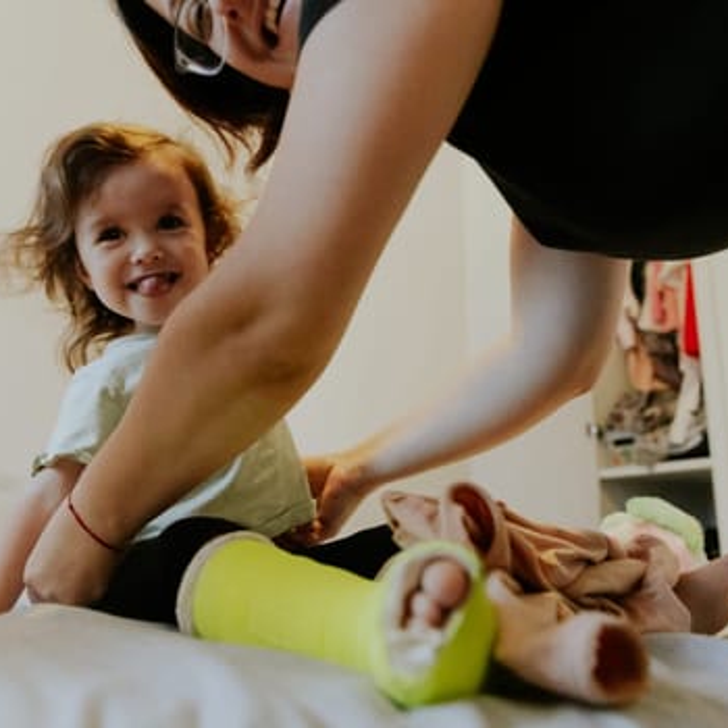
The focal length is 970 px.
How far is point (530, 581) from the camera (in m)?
0.51
